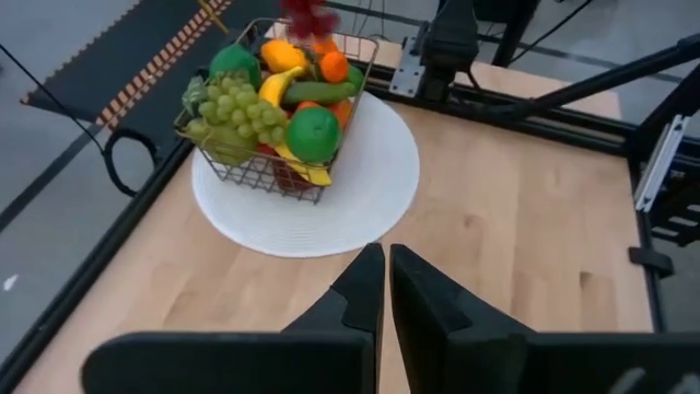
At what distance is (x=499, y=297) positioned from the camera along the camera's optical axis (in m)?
0.48

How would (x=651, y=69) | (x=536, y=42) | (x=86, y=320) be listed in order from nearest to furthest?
(x=86, y=320) < (x=651, y=69) < (x=536, y=42)

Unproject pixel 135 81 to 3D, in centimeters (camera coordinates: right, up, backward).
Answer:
(-120.3, 65.7, -193.9)

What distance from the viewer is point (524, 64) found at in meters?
2.16

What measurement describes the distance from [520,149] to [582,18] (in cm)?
256.6

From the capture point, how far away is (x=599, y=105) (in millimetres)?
693

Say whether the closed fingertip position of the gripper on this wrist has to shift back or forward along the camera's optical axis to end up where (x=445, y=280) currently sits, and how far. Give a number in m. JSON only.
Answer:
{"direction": "back", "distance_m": 0.031}

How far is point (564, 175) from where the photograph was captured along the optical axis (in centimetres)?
59.5

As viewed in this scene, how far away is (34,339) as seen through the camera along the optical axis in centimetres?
41.1

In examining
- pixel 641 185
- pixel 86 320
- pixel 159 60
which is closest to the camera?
pixel 86 320

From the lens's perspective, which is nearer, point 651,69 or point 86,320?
point 86,320

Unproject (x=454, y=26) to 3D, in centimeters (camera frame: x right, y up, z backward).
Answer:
(16.1, 27.5, -55.7)

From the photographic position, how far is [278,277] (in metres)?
0.48

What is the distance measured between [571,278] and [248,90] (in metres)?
0.51

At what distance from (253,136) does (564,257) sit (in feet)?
1.55

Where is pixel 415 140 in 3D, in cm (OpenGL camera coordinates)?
(11.0, 10.6, -62.5)

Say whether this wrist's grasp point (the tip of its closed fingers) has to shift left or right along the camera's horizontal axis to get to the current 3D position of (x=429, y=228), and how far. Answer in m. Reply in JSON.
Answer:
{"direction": "right", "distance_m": 0.104}

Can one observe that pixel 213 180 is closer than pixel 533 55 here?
Yes

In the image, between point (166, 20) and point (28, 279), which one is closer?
point (28, 279)

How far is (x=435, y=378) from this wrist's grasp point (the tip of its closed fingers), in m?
0.05

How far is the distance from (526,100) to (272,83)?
42.8cm

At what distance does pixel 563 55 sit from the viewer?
222.6 centimetres

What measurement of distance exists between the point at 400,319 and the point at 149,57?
8.083ft

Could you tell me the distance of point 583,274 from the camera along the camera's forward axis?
49.9cm

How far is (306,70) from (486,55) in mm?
1609

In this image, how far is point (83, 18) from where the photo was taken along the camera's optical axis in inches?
88.98

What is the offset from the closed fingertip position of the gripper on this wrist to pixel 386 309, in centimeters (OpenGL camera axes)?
(3.3, -11.9, -34.1)
